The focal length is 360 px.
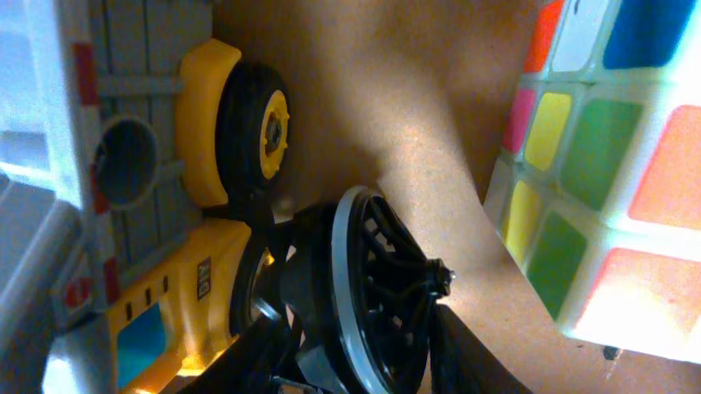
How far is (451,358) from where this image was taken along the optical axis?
2.83 inches

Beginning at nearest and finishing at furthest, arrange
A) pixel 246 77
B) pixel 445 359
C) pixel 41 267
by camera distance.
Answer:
pixel 41 267 < pixel 445 359 < pixel 246 77

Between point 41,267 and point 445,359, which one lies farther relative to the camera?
point 445,359

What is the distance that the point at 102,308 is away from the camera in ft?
0.226

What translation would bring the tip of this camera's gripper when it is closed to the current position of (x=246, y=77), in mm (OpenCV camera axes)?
(-28, -69, 6)

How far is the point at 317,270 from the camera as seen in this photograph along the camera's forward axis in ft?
0.297

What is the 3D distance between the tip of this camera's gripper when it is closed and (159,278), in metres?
0.049

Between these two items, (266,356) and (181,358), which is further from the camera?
(181,358)

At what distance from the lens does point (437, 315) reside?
3.28 inches

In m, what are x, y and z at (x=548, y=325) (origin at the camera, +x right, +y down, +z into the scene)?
(0.078, 0.051, 0.137)

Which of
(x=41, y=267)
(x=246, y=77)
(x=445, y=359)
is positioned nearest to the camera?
(x=41, y=267)

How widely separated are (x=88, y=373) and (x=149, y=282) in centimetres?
2.1

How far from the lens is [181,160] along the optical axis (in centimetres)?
9.6

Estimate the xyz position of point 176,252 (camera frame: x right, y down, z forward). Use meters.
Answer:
(-0.046, 0.015, 0.095)

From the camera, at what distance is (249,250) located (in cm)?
11.3

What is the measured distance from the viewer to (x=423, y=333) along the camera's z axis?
87 mm

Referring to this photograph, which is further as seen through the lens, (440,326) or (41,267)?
(440,326)

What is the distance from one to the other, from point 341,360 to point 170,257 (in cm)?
5.1

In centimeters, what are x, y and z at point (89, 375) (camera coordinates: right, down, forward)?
(-4.9, 3.5, 6.7)

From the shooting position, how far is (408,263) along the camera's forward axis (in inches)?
3.73

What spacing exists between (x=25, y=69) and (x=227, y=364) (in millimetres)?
62

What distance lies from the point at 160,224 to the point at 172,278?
0.014 m

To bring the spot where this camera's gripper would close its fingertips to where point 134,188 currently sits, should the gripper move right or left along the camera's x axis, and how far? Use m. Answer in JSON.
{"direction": "left", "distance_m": 0.048}

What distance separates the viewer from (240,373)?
0.063 meters

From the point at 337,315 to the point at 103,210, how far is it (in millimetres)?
54
